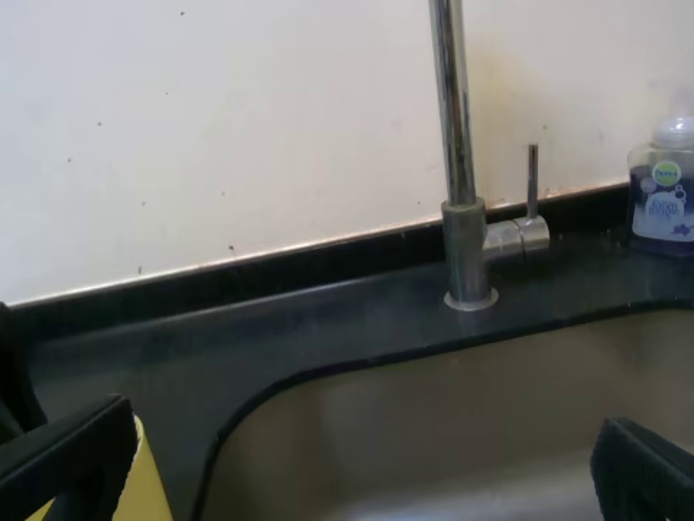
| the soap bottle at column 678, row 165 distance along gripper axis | 13 inches. |
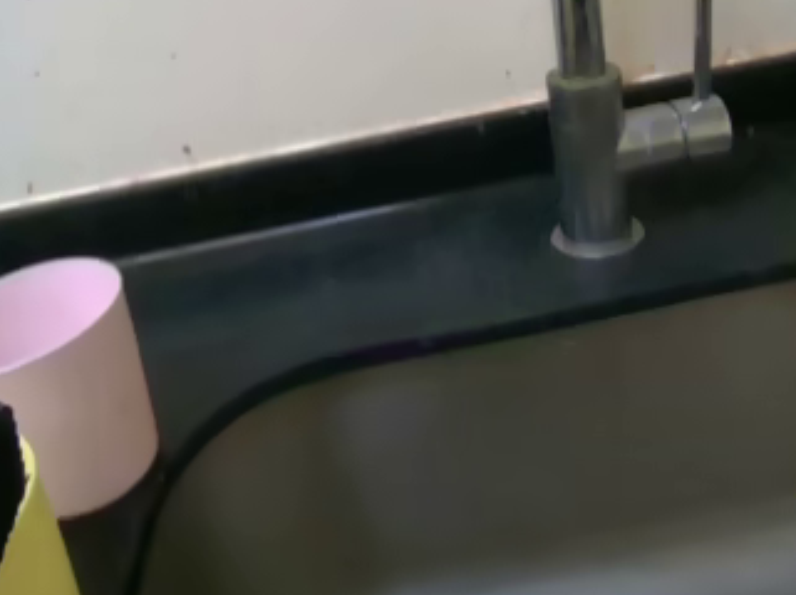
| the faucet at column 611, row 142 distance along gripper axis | 11 inches. |
